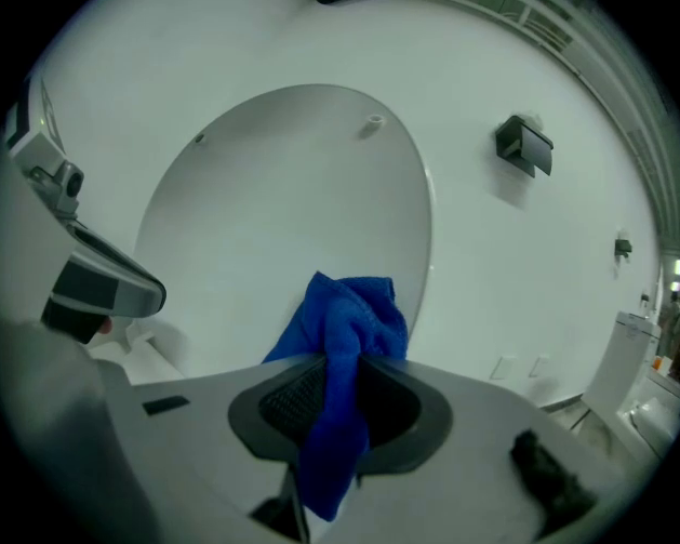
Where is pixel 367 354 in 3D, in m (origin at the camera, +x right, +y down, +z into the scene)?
(0.017, 0.054, 0.099)

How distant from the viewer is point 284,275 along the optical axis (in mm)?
174

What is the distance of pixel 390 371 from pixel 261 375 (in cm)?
6.5

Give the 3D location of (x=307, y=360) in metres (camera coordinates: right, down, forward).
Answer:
(-0.020, 0.054, 0.091)

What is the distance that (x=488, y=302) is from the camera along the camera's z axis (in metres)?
0.37

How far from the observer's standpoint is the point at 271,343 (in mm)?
155

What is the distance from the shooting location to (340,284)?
4.58 inches

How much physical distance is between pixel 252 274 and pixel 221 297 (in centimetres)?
5.0

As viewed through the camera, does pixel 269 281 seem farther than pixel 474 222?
No

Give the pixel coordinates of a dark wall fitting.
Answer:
(525,144)

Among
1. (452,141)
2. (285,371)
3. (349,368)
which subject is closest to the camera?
(285,371)

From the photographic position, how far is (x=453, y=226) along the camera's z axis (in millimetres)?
373

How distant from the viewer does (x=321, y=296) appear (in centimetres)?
11.7

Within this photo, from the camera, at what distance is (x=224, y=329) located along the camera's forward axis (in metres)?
0.16

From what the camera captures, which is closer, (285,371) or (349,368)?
(285,371)

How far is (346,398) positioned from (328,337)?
0.04m

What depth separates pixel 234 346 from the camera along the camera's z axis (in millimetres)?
156

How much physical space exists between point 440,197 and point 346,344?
44.8 centimetres

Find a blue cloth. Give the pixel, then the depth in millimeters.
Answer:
(345, 320), 105 millimeters
